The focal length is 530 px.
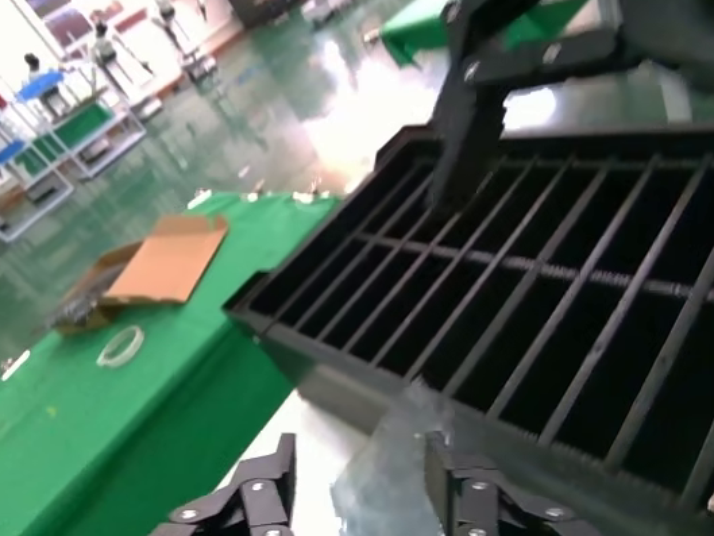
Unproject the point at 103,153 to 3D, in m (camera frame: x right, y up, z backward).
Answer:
(-3.007, 1.361, -6.141)

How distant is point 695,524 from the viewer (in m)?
0.23

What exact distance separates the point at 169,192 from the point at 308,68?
1.82m

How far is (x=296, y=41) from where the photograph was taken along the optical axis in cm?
609.2

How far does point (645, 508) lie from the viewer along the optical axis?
0.24m

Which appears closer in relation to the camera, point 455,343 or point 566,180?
point 455,343

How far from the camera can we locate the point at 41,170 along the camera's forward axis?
5.73m

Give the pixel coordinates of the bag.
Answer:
(381, 502)

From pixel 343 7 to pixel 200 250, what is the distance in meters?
5.74

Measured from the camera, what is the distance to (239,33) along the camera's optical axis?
7608 mm

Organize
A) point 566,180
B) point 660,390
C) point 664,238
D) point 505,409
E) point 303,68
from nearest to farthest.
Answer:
1. point 660,390
2. point 505,409
3. point 664,238
4. point 566,180
5. point 303,68

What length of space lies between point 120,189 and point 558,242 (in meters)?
5.33

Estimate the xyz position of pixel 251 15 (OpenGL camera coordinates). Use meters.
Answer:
(-1.486, 3.568, -7.328)

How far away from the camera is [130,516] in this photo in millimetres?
791

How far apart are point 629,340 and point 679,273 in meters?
0.07

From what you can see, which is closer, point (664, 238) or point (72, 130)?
point (664, 238)

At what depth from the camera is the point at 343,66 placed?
4.52 metres

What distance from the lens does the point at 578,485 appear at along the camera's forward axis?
26.6cm
